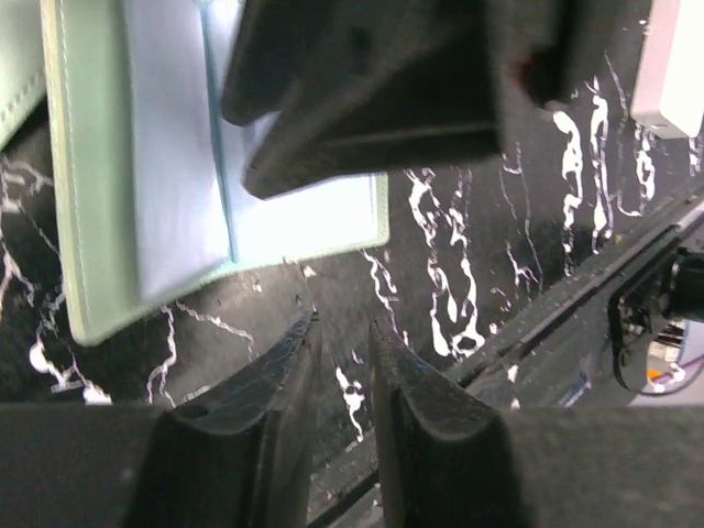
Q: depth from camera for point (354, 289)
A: roughly 23.1 centimetres
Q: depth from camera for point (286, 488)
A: roughly 7.3 centimetres
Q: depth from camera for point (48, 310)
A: roughly 15.8 centimetres
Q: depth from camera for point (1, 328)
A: roughly 15.0 centimetres
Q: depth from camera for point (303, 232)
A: roughly 19.8 centimetres
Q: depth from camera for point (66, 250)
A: roughly 11.5 centimetres
